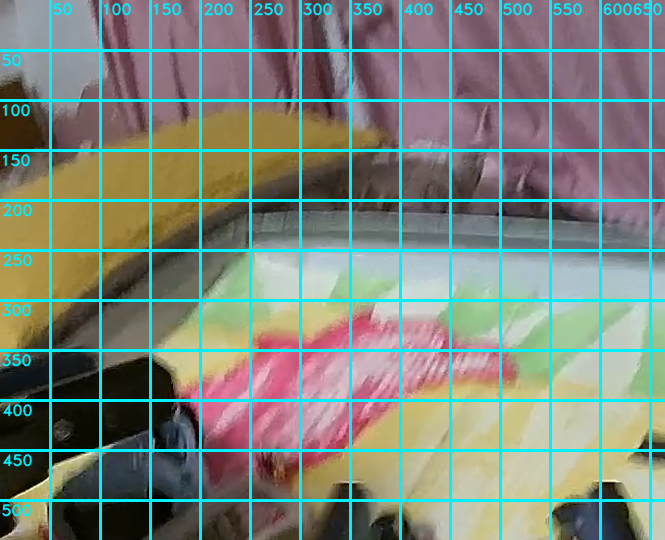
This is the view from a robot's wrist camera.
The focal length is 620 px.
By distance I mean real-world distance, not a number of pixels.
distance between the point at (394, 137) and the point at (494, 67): 11.4 in
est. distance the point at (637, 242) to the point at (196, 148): 24.6 in
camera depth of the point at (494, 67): 48.6 in
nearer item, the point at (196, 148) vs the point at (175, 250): the point at (175, 250)
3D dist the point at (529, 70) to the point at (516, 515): 46.5 in
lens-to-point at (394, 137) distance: 55.8 in
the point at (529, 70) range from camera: 47.0 in
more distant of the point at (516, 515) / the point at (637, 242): the point at (637, 242)
